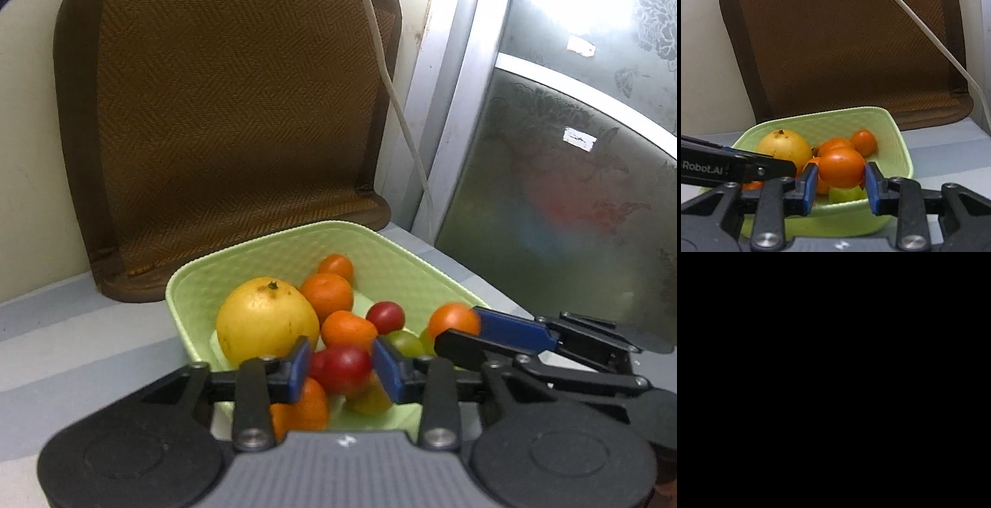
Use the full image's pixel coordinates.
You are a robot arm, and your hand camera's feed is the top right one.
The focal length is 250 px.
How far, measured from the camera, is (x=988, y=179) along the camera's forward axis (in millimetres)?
203

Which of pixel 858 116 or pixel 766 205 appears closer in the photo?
pixel 766 205

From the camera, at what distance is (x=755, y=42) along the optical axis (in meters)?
0.329

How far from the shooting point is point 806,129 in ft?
0.924

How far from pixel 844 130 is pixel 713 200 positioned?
20.9cm

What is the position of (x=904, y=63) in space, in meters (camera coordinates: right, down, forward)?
(0.090, -0.081, 0.312)

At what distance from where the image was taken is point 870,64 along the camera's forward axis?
317 millimetres

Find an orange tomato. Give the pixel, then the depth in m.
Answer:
(842, 166), 0.135 m

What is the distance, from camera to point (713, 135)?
1.375 ft

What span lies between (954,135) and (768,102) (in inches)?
10.63

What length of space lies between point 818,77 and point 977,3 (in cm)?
24.6

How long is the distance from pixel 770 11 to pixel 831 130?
6.97 inches

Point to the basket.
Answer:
(896, 142)

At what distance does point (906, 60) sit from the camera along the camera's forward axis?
0.310 metres

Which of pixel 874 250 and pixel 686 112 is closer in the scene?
pixel 874 250

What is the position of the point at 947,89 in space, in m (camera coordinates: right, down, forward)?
(0.154, -0.050, 0.321)

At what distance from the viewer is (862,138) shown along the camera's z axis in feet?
0.852

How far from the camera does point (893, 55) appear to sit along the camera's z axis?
0.309 m

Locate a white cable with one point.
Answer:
(909,11)
